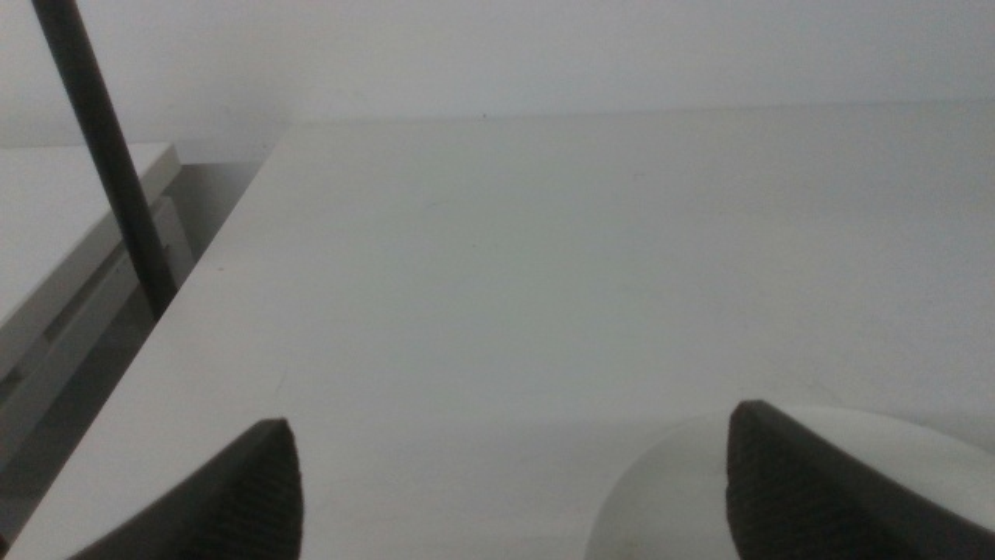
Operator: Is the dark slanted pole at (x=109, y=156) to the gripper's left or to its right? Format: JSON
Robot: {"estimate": "left"}
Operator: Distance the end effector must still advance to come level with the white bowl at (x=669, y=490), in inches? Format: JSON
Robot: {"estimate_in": 4.6}
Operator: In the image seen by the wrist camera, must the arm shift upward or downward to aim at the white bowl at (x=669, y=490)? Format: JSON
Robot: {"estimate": "down"}
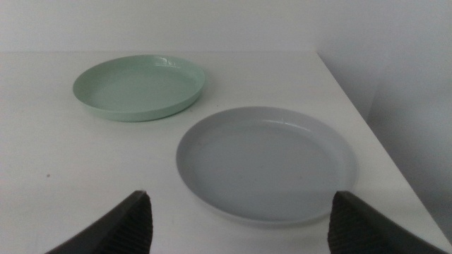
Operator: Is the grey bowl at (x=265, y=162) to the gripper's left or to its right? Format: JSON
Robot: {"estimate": "right"}
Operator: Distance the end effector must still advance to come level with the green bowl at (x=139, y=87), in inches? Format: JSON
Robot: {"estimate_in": 15.0}
